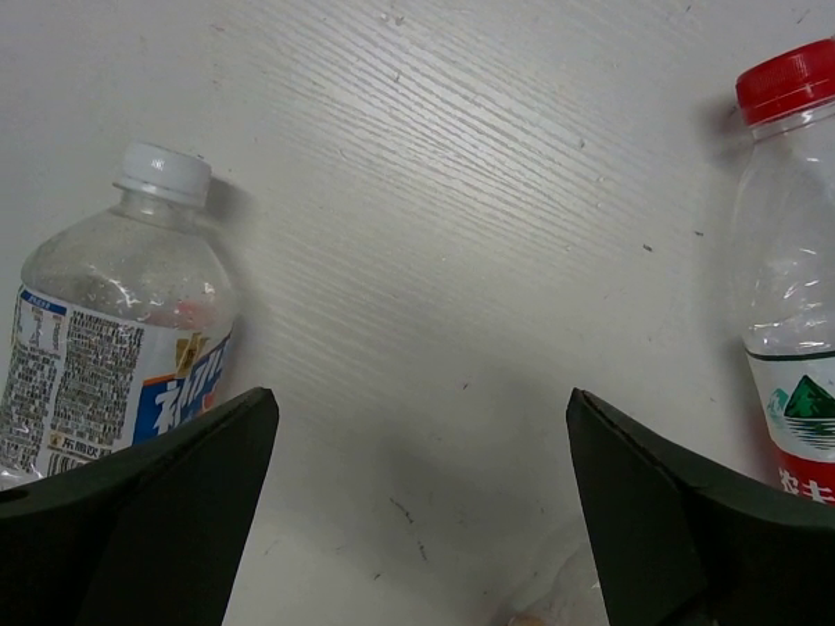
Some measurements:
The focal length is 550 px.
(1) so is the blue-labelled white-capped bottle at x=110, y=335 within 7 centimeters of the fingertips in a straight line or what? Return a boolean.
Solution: false
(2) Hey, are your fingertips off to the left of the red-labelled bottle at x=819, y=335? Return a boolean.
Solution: true
